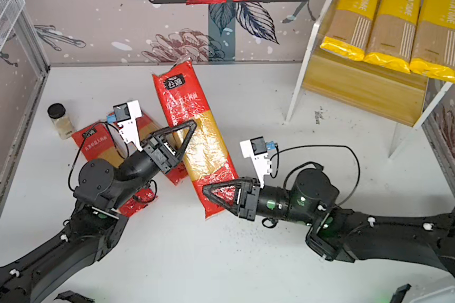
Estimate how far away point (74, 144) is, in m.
1.041
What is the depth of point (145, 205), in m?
0.918
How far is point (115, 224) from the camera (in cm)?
63.7
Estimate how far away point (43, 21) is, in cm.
114.6
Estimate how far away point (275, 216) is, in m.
0.685
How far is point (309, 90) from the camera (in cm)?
96.5
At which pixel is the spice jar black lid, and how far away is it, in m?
(56, 111), 1.001 m
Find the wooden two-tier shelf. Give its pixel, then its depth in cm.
(360, 83), 98.9 cm
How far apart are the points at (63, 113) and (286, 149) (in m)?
0.594
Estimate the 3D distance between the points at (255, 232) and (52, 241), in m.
0.482
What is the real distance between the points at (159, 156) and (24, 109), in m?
0.721
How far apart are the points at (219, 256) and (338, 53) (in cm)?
51.1
